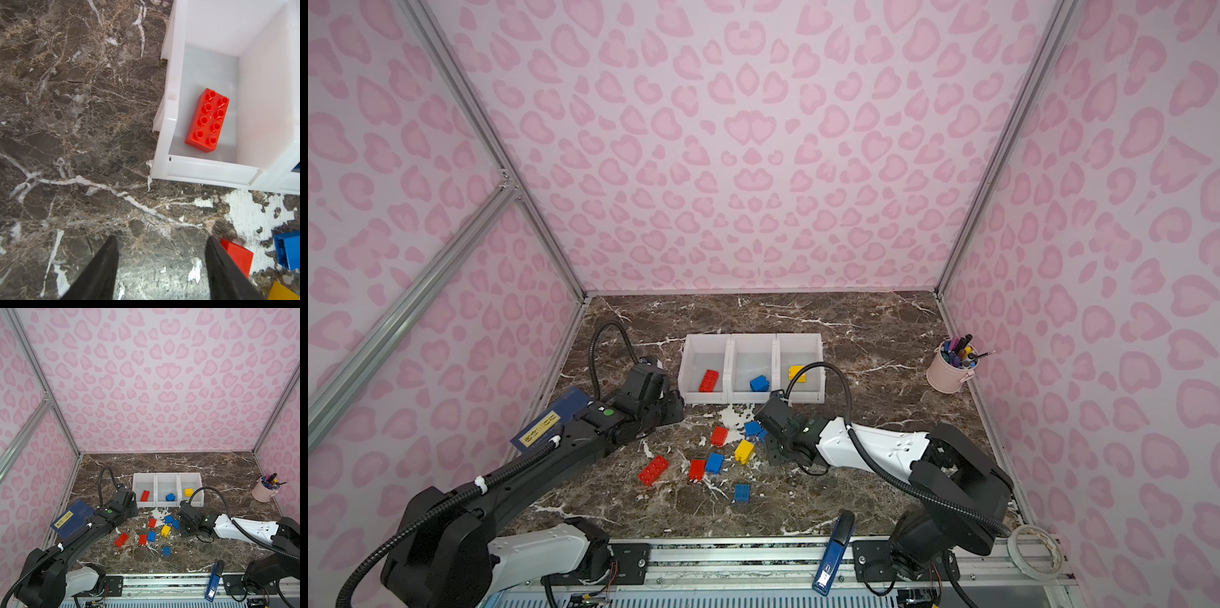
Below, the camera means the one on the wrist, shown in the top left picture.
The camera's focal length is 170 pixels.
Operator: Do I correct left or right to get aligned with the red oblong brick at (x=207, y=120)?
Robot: Right, that's it.
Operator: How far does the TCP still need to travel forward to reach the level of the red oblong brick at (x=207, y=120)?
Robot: Around 12.6 cm forward.
